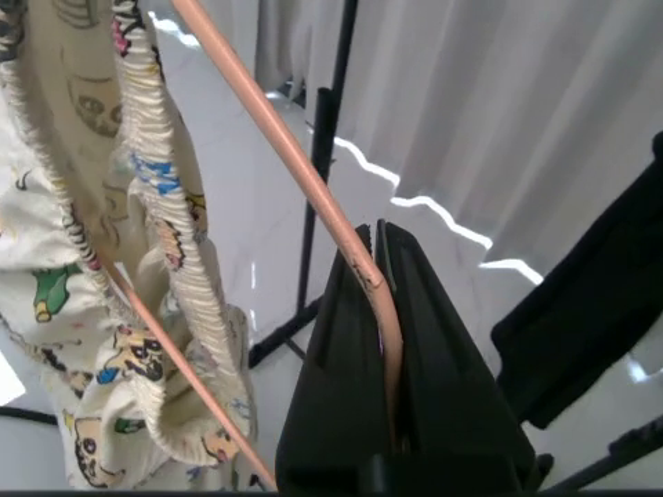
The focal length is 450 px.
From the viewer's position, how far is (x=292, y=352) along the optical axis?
1.265 m

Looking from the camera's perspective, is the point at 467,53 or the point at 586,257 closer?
the point at 586,257

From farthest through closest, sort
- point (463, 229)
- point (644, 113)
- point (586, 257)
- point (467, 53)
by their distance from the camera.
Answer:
1. point (463, 229)
2. point (467, 53)
3. point (644, 113)
4. point (586, 257)

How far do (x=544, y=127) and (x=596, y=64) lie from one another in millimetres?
220

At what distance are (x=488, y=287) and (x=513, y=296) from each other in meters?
0.087

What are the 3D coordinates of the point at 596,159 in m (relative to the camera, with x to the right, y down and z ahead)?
(0.730, -0.246, 1.211)

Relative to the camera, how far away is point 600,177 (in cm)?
122.9

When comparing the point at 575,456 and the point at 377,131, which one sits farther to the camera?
the point at 377,131

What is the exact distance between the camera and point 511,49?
1232 millimetres

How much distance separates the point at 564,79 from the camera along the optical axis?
1171mm

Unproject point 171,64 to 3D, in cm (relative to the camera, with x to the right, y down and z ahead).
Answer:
(-76.1, -88.0, 211.8)

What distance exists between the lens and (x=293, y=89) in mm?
2001

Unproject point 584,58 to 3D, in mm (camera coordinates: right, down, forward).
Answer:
(640, -480, 1104)

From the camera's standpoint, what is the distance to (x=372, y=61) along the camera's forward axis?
159.1 centimetres

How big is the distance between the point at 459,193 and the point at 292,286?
698 millimetres

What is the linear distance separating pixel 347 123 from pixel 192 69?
85.8 cm

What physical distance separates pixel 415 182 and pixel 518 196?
1.313 feet

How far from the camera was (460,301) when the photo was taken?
1.461 metres

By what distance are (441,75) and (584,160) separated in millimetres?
503

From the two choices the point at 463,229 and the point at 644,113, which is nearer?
the point at 644,113

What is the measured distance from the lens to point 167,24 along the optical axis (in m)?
2.301

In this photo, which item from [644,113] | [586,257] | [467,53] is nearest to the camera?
[586,257]

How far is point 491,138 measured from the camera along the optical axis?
1.416m
